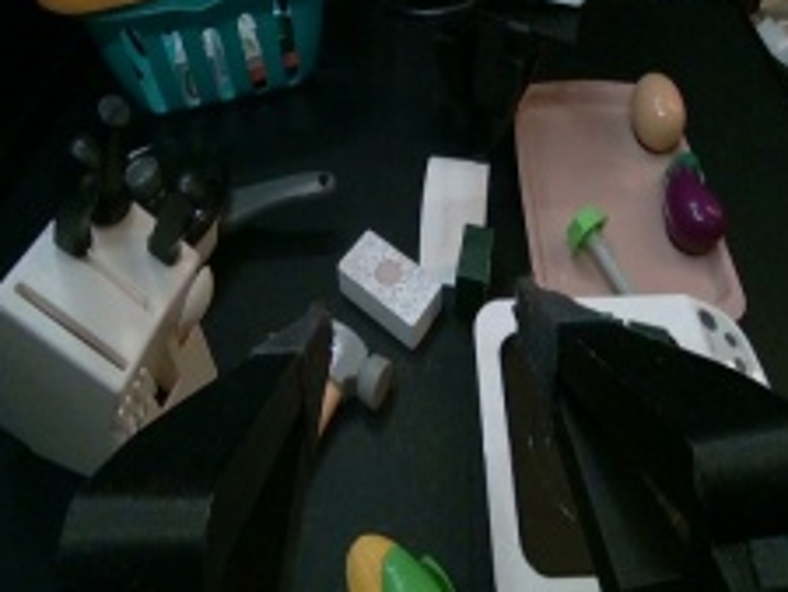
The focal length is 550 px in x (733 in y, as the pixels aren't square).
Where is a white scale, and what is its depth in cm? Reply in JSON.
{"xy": [495, 453], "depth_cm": 30.0}
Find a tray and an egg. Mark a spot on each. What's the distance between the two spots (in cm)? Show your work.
Tray: pixel (579, 148), depth ≈ 47.5 cm
Egg: pixel (663, 110), depth ≈ 45.4 cm
Gap across the image ≈ 6.8 cm
Depth gap = 47.5 - 45.4 = 2.1 cm
Total distance = sqrt(gap across the image^2 + depth gap^2) = sqrt(6.8^2 + 2.1^2) = 7.1 cm
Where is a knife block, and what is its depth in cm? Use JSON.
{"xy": [89, 306], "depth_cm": 24.9}
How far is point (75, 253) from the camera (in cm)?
25.0
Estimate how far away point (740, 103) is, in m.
0.507
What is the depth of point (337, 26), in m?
0.590
